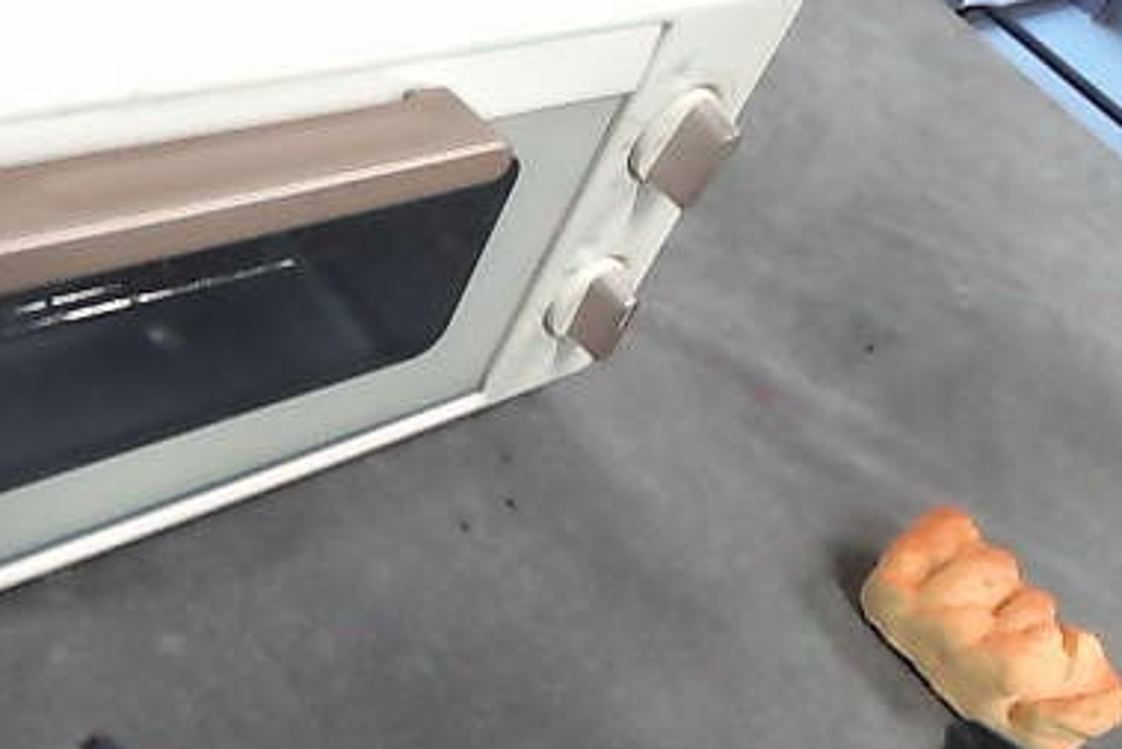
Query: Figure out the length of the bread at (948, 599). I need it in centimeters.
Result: 10.1 centimeters
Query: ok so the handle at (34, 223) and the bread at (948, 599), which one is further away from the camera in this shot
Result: the bread
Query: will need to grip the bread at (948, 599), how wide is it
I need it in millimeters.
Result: 57 millimeters
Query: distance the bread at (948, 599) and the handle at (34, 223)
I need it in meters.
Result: 0.385 meters
